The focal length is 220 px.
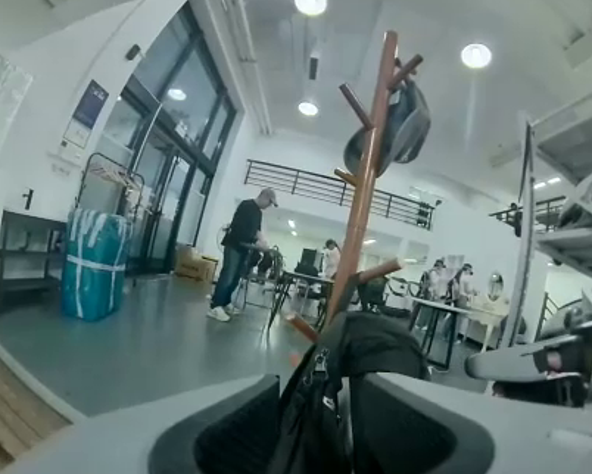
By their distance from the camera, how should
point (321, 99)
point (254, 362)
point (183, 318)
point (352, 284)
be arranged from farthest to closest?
point (321, 99)
point (183, 318)
point (254, 362)
point (352, 284)

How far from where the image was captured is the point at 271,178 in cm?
663.8

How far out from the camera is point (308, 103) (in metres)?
5.476

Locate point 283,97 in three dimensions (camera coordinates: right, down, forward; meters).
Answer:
(-0.381, -3.669, 5.534)

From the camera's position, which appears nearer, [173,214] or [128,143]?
[128,143]

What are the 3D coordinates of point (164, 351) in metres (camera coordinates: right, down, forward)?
(-1.029, 0.835, 1.458)

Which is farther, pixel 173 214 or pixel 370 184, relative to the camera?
pixel 173 214

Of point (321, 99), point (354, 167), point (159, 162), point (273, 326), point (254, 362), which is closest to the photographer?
point (354, 167)

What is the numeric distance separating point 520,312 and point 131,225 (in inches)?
112.60

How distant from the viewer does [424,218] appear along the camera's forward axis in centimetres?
582.8

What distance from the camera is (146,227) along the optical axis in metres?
3.603

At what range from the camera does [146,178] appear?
339.8 centimetres

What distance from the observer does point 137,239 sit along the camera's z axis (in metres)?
3.411

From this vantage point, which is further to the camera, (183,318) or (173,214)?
(173,214)

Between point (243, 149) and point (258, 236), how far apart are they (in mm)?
4460

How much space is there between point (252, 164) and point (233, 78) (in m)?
2.575

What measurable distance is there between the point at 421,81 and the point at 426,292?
14.856 feet

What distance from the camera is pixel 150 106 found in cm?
287.7

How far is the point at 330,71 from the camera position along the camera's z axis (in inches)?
175.43

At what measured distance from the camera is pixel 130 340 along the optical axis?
1.431 meters

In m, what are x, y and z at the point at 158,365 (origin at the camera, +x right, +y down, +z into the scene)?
(-0.948, 0.828, 1.239)

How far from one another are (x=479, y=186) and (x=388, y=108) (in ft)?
26.708

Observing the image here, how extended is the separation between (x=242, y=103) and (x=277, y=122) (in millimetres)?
1409
